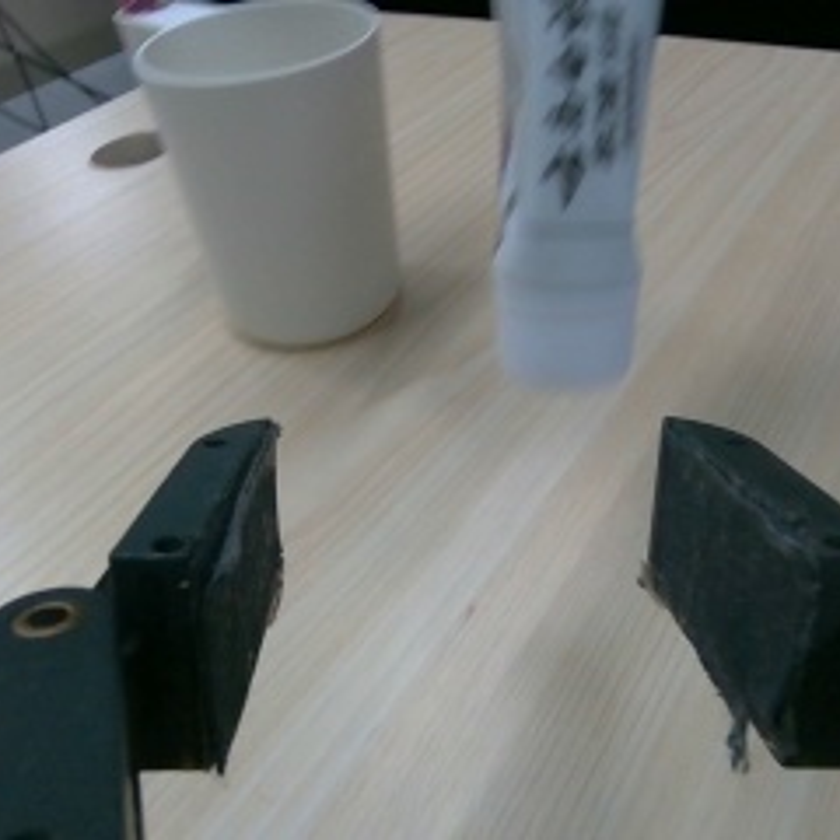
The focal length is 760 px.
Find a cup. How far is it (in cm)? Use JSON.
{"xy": [260, 78], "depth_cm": 20.3}
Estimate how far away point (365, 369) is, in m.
0.262
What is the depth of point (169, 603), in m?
0.071
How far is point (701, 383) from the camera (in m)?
0.238
